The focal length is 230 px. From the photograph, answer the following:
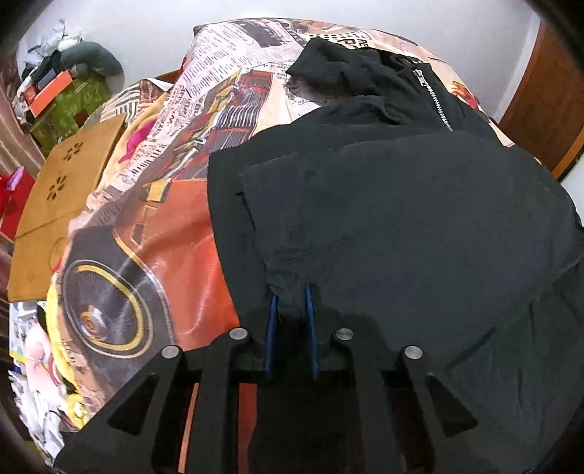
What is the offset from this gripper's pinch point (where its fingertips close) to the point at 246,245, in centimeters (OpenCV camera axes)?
(-3.0, -2.8, 1.5)

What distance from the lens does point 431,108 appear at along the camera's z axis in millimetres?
198

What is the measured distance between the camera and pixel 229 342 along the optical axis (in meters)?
0.073

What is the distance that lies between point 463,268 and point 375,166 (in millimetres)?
97

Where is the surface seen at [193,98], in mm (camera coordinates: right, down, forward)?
(-157, -216, 282)

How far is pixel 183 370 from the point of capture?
0.061 meters

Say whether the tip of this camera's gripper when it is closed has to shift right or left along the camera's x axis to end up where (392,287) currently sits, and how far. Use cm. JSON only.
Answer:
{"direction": "right", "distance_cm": 5.9}

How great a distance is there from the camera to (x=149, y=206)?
169 mm

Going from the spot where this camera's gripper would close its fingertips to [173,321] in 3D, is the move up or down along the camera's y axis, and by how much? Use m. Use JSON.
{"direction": "down", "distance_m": 0.024}

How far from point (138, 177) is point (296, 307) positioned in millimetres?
233

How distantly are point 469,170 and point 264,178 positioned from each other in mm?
171

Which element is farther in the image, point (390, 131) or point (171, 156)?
point (171, 156)

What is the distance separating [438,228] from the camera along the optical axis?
0.130 m

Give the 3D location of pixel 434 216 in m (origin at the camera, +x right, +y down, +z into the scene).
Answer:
(0.099, -0.013, 0.133)

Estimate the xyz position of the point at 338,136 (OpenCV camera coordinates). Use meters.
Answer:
(0.040, -0.086, 0.180)

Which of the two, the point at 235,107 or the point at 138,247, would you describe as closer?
the point at 138,247

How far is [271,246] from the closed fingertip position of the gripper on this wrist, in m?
0.031

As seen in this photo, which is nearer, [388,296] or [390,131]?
[388,296]

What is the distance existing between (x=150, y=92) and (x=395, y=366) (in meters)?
0.889

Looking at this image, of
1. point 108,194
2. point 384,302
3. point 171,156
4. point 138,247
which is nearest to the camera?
point 384,302

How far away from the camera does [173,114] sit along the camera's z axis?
0.936 ft

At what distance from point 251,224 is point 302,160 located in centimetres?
5.7

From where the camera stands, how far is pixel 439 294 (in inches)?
4.58

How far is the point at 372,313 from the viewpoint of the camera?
0.116 metres

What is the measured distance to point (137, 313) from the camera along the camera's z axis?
4.82 inches

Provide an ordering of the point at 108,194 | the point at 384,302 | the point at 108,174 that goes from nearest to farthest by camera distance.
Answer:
the point at 384,302
the point at 108,194
the point at 108,174

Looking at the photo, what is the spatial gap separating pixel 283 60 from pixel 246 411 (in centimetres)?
49.1
